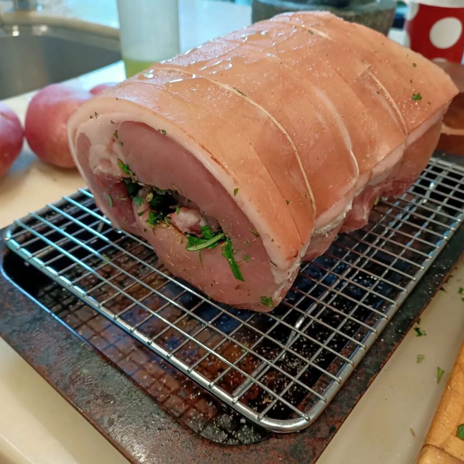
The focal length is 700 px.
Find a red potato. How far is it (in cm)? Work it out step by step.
Location: (53, 121)
Endpoints: (45, 160), (60, 83)
Span in the image = sqrt((60 - 45)**2 + (160 - 83)**2) = 78 px
Actual span ~ 6.5 cm
Distance from the camera = focal length * actual span / span in the image = 700 * 6.5 / 78 = 58.3 cm
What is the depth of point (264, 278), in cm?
41.8
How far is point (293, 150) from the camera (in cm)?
40.7
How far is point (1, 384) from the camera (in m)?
0.418
